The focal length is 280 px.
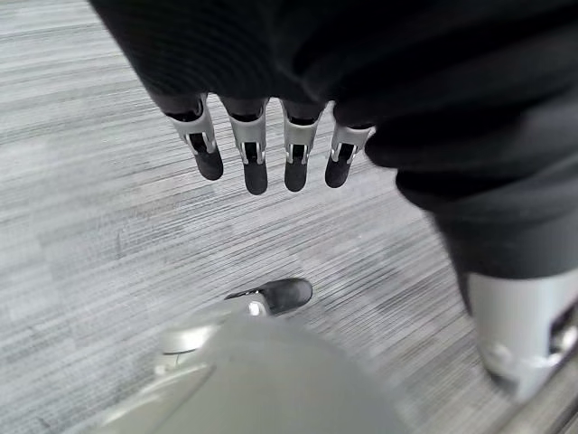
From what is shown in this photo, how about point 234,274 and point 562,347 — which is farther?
point 234,274

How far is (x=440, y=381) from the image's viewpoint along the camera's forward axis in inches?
23.98

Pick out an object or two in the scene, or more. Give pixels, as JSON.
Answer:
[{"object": "grey striped floor", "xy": [81, 207]}]

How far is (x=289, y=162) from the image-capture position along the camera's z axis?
0.182m

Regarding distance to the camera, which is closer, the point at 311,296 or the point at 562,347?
the point at 562,347

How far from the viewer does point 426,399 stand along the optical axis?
59.2cm

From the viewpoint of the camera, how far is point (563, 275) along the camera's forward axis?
0.240 ft

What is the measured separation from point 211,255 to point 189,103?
476 mm

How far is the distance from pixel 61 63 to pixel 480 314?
812 millimetres

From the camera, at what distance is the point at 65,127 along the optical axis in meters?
0.548

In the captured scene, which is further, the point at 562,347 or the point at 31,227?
the point at 31,227

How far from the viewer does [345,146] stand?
0.534 feet

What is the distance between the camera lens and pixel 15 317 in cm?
46.8

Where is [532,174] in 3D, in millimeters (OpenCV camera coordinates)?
(44, -11, 53)

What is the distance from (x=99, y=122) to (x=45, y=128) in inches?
3.70

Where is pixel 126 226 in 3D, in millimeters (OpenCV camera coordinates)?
(-317, -13, 534)

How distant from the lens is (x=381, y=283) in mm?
631

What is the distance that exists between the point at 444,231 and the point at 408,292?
618 millimetres
